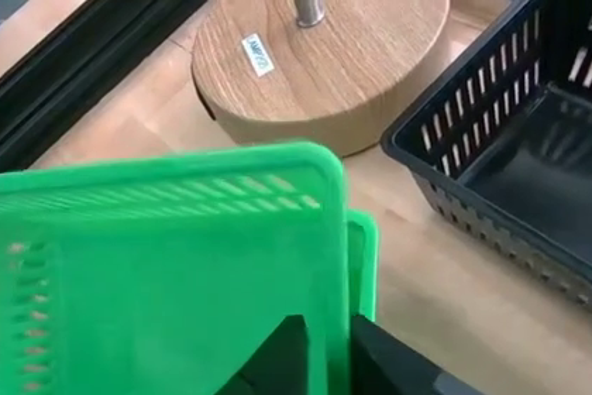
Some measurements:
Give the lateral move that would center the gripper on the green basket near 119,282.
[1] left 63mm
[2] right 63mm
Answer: [1]
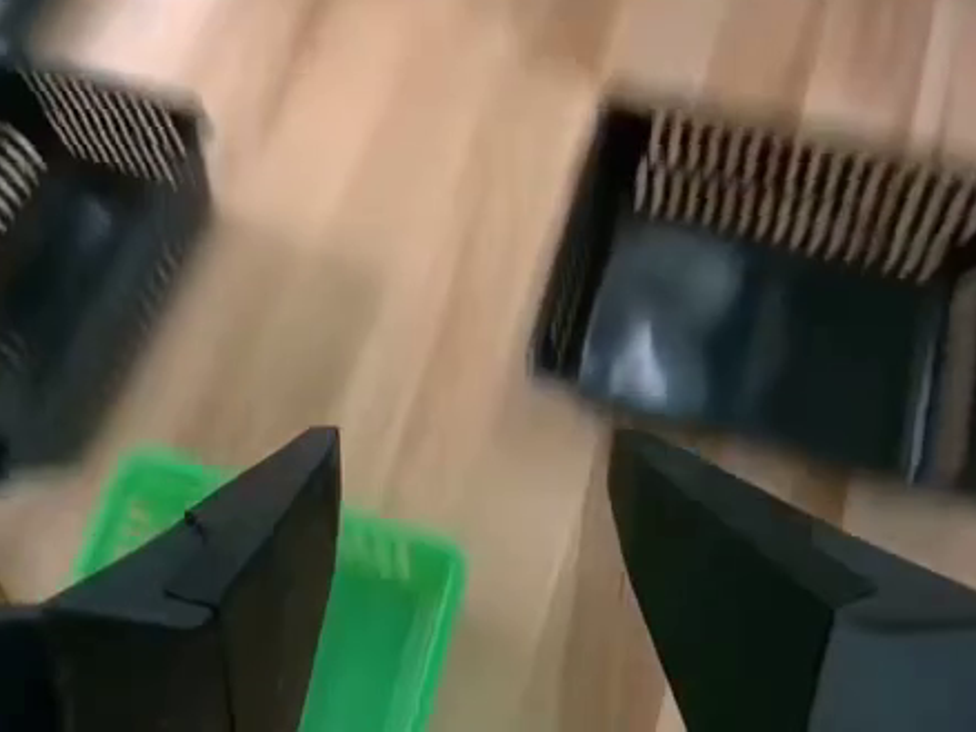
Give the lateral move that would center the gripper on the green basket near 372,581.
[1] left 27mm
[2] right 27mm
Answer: [1]
